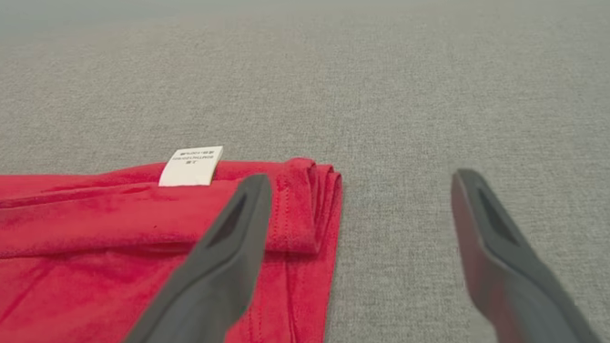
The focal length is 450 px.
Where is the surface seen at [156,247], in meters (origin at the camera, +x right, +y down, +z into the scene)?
(-0.068, 0.034, 0.218)

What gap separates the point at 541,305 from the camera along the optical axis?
0.228 ft

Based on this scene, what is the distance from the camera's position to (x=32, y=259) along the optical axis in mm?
237

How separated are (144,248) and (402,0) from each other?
1.089 ft

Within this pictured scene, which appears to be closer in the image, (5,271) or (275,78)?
(5,271)

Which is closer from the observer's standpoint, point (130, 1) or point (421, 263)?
point (421, 263)

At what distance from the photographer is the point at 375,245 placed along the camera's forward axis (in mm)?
212

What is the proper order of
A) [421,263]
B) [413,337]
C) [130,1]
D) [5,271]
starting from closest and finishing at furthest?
1. [413,337]
2. [421,263]
3. [5,271]
4. [130,1]

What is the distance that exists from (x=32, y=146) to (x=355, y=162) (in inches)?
8.67

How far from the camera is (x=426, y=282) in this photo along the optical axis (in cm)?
19.5

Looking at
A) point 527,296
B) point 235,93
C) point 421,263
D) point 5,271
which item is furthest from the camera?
point 235,93

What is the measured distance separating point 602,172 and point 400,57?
0.16m

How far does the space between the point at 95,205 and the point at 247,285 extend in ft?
0.58

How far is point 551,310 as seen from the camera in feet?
0.22

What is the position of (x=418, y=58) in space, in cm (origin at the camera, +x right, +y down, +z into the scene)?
(8.4, -8.4, 32.3)

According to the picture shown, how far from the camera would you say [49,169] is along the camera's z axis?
29.4 centimetres

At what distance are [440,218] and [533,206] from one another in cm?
4.7

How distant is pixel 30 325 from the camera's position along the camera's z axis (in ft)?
0.70

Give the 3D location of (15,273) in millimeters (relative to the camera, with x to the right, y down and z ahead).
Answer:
(-140, 49, 235)

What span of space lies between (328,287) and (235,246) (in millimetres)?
121

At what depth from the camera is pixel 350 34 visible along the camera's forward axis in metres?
0.37

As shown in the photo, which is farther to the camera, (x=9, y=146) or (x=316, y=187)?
(x=9, y=146)

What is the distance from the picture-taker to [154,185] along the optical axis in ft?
0.78
